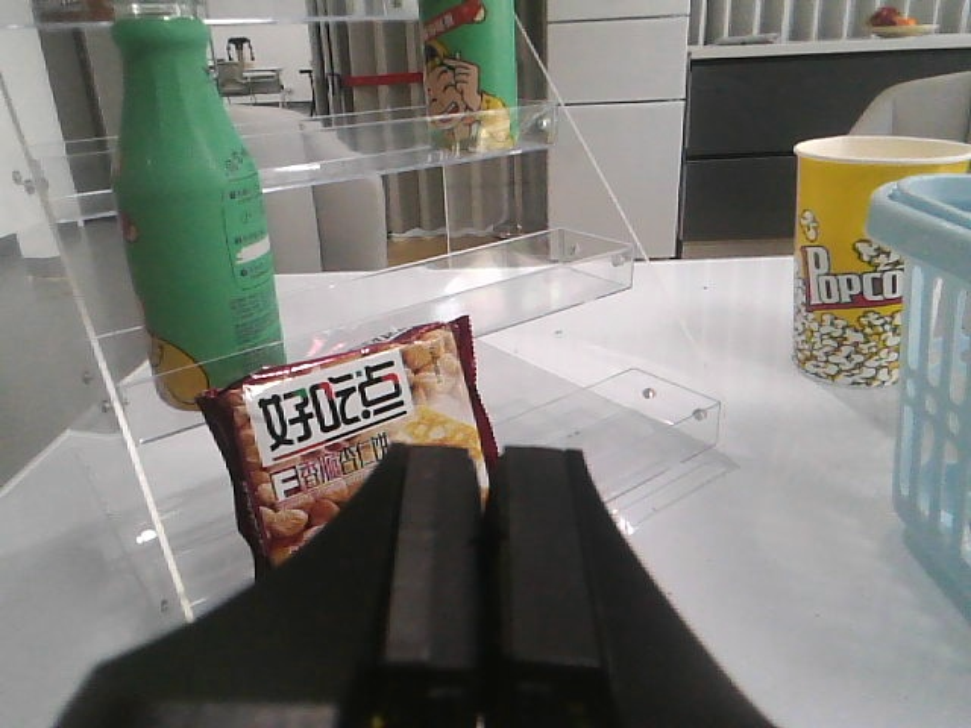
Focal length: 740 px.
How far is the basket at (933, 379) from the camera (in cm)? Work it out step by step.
True size ~ 19.8 cm
Edges: (918, 176), (918, 560)
Apparent size = 560 - 176 = 384 px
Depth = focal length * true size / apparent size = 740 * 19.8 / 384 = 38.2 cm
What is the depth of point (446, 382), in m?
0.388
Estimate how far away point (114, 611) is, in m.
0.384
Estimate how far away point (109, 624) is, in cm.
37.6
